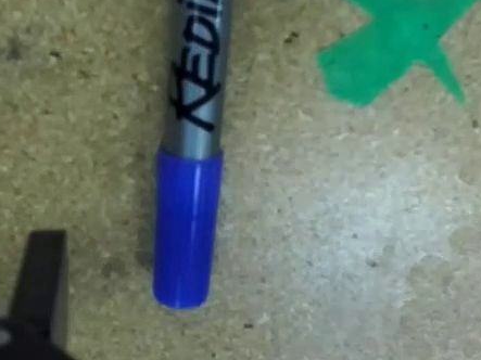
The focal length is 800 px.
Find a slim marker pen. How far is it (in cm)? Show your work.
Pixel: (201, 10)
Edge pixels: (176, 36), (228, 40)
Size in the image = √((228 − 176)² + (40 − 36)²) = 52 px
Actual size ≈ 1.2 cm
Distance from the camera = focal length × actual size ÷ size in the image = 800 × 1.2 ÷ 52 = 18.5 cm
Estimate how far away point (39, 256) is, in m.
0.14
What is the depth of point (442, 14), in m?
0.20
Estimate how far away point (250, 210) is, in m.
0.22
